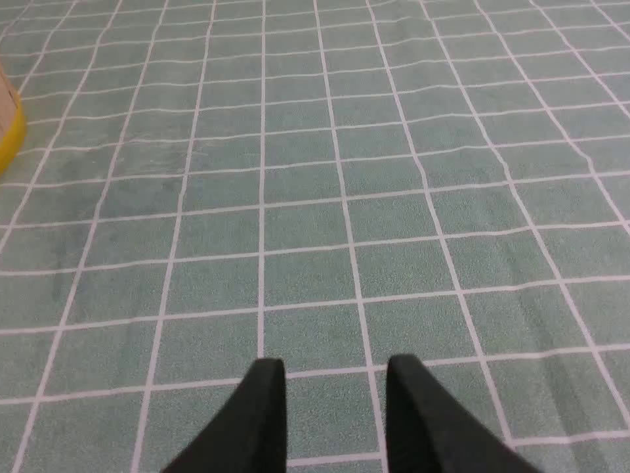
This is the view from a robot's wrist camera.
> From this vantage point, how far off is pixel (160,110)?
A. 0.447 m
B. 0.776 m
A.
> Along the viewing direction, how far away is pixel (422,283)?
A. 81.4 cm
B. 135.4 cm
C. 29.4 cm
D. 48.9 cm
C.
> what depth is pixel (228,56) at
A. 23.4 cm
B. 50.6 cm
B.
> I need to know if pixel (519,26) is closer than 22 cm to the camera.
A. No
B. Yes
A.
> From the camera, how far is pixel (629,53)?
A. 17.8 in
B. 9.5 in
A.
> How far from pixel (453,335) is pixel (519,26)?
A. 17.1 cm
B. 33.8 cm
B.
